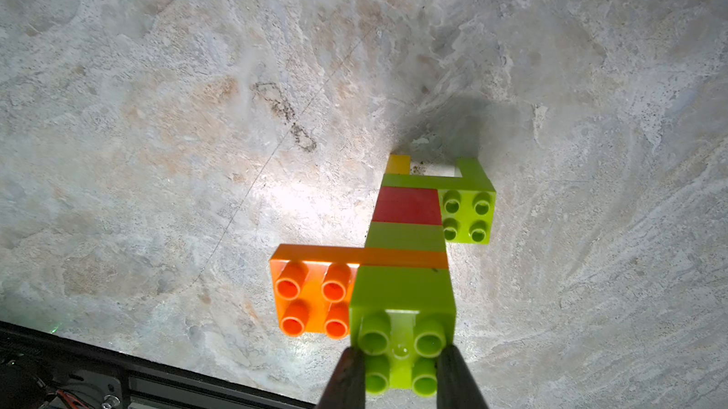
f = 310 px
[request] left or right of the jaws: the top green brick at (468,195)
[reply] right
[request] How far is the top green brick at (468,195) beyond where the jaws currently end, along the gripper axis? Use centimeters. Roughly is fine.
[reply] 9 centimeters
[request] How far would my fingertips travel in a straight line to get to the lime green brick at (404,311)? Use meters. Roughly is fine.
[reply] 0.02 meters
